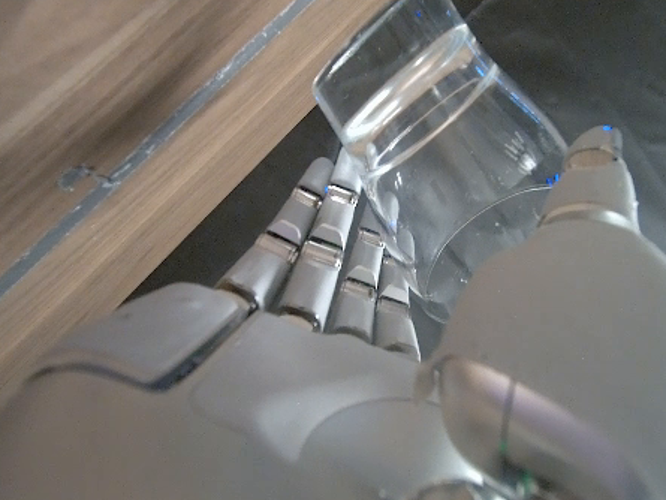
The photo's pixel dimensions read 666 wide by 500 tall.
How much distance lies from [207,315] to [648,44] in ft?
2.74

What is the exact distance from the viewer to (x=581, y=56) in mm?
525

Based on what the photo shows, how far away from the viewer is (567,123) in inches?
20.50

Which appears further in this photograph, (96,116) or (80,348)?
(96,116)

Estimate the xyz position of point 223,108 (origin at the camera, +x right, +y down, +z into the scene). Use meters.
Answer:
(-0.073, -0.090, 0.245)

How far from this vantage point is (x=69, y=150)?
0.16m

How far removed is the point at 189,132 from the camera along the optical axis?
23.2 centimetres

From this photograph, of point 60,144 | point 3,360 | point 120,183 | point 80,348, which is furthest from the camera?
point 3,360

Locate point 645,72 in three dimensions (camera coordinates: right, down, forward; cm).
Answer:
(56.7, -29.8, 53.7)

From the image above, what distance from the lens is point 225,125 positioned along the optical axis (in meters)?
0.27

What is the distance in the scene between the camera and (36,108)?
0.13 metres

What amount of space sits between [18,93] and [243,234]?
344mm

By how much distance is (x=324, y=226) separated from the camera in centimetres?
13.1

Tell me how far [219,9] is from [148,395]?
16.0 cm

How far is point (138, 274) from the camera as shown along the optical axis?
406 mm

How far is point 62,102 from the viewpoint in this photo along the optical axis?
133 millimetres

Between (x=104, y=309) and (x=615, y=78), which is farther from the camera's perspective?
(x=615, y=78)

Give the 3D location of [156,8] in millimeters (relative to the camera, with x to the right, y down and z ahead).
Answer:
(-62, -81, 133)

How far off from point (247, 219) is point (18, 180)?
12.40 inches

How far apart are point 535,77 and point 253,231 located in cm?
50.3

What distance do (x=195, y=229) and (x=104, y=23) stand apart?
0.35m

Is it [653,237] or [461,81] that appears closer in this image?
[461,81]

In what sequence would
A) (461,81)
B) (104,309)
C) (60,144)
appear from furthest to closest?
(104,309) → (60,144) → (461,81)
